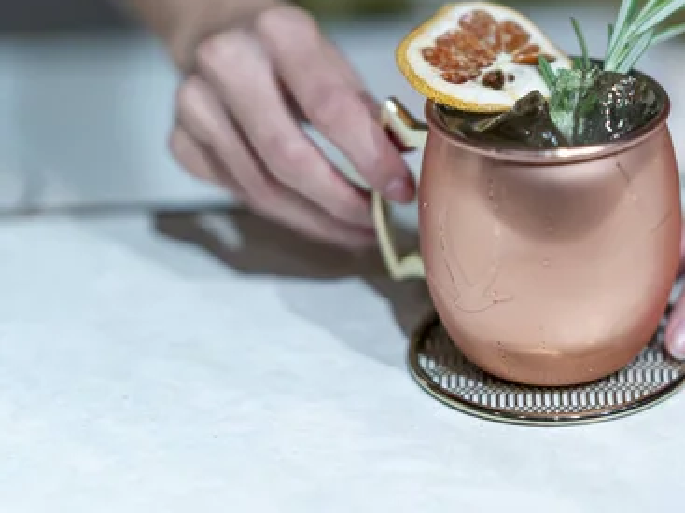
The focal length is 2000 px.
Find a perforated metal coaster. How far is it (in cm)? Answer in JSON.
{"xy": [532, 400], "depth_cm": 70.8}
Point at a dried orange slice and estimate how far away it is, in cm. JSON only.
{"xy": [476, 56], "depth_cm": 70.4}
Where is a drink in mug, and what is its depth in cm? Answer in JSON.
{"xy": [542, 189], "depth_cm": 66.1}
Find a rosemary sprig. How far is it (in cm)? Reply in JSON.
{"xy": [618, 47], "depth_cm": 69.9}
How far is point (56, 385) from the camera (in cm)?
73.5
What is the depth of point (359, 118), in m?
0.76
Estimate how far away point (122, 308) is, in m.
0.80
